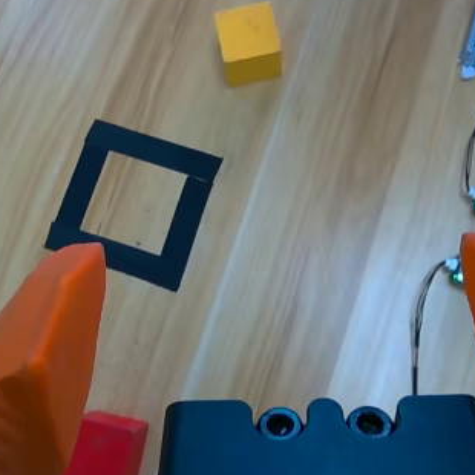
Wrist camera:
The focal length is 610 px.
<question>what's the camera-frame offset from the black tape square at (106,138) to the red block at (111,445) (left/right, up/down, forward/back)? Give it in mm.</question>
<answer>right by 22, down by 197 and back by 86</answer>
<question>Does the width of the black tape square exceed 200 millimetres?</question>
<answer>No.</answer>
